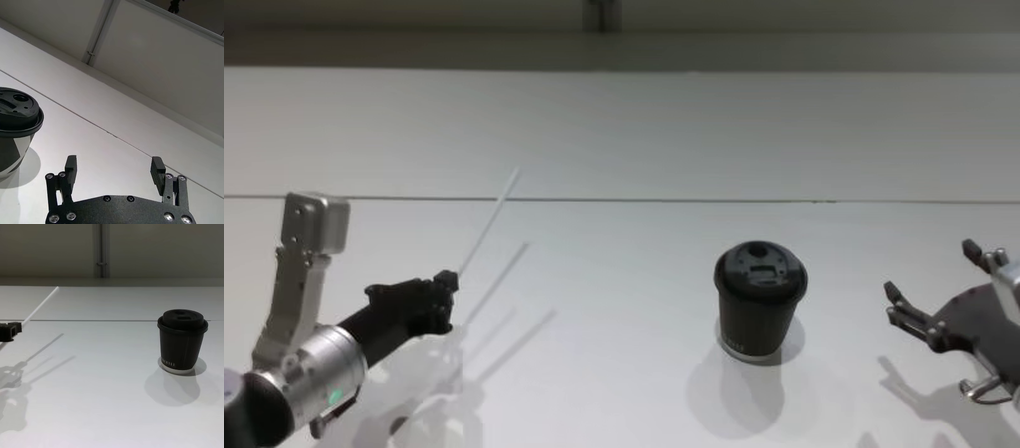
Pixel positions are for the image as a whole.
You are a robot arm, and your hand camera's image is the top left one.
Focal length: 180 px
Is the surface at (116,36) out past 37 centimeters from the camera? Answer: yes
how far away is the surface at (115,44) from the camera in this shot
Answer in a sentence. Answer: Looking through the camera, the surface at (115,44) is about 90.2 centimeters away.
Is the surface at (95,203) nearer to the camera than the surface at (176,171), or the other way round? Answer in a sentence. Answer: Between the surface at (95,203) and the surface at (176,171), the nearer to the camera turns out to be the surface at (95,203).
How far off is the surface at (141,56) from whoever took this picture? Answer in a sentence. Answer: Judging by eye, the surface at (141,56) is 90.6 centimeters from the camera.
